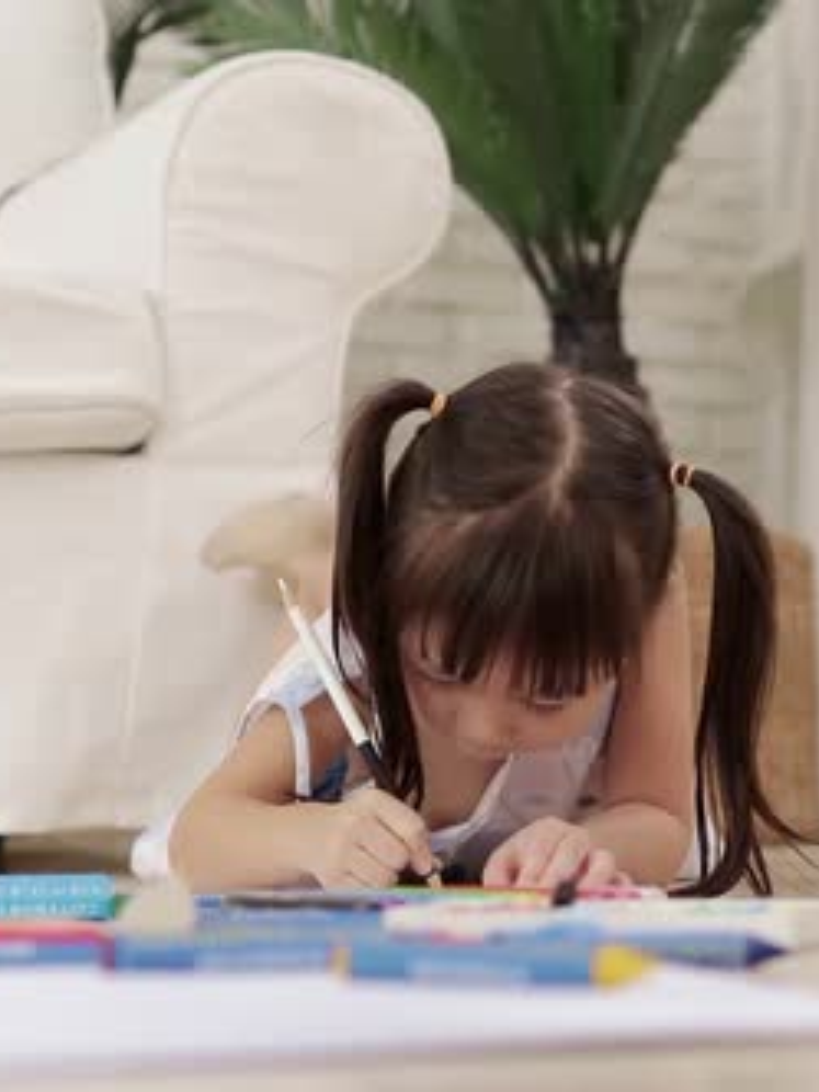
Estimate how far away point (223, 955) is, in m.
1.87
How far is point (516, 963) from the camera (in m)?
1.81
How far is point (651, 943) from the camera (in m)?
1.98
